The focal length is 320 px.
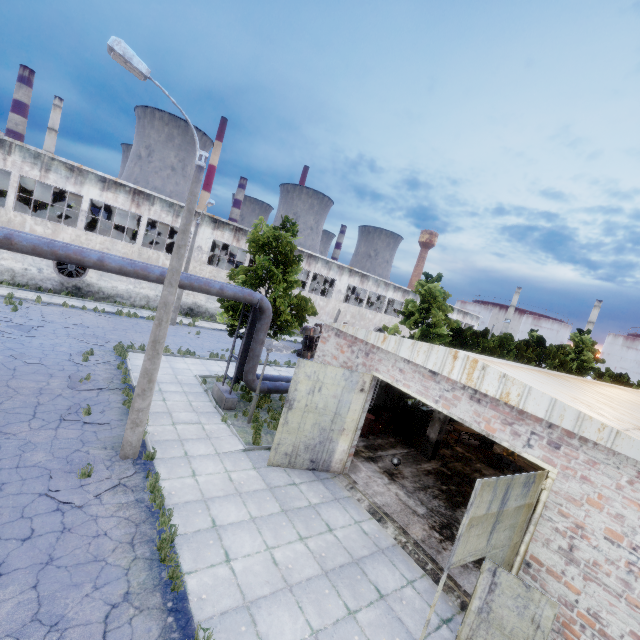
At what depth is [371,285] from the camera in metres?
44.2

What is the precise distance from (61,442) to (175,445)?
307 centimetres

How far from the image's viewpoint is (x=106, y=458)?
9109mm

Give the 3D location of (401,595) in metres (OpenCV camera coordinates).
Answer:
(1.92, 6.47, 7.52)

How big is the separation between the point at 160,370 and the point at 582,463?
16791mm

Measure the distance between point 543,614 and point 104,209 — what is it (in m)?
50.3

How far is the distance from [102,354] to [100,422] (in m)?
7.12

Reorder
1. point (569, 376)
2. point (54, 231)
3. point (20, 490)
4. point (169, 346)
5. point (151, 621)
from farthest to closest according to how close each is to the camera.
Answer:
point (54, 231)
point (169, 346)
point (569, 376)
point (20, 490)
point (151, 621)

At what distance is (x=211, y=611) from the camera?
5988mm

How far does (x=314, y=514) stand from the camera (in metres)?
9.34

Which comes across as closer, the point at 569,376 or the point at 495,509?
the point at 495,509

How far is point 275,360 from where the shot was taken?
23.5 m

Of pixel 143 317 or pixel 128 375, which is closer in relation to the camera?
pixel 128 375

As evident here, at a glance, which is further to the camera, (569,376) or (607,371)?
(607,371)

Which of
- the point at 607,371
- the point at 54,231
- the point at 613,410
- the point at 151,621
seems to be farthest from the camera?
the point at 607,371

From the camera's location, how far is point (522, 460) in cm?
1870

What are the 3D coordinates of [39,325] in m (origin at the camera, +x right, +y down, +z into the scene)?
(-15.39, 0.30, 17.56)

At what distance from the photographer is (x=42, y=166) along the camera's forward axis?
75.6ft

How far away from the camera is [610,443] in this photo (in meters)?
6.10

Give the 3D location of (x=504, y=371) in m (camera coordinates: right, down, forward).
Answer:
(4.62, 1.29, 8.02)

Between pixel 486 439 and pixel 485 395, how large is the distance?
42.2 feet

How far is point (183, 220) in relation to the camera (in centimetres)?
870

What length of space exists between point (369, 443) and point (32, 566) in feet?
39.0
